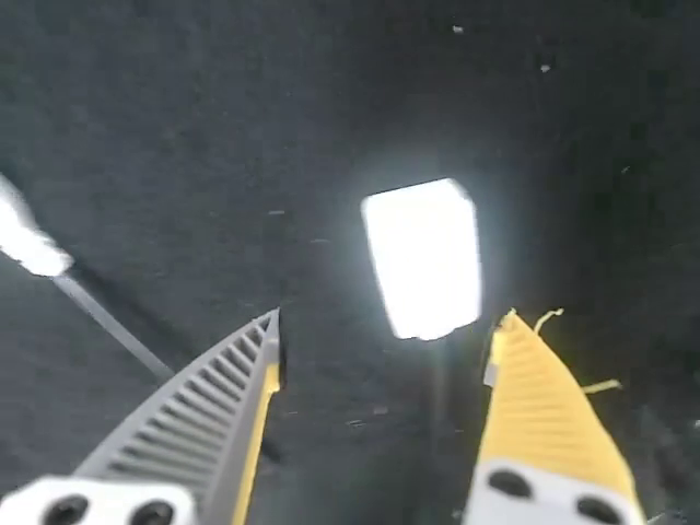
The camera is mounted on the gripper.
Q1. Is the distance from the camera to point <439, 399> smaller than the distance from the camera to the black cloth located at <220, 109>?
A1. Nope

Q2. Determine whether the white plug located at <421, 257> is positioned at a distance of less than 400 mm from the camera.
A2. Yep

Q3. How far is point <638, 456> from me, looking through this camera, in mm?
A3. 229 mm

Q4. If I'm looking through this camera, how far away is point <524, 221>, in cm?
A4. 16.8 cm

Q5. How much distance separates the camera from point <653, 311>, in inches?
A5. 7.5 in

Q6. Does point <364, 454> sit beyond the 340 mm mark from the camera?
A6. Nope

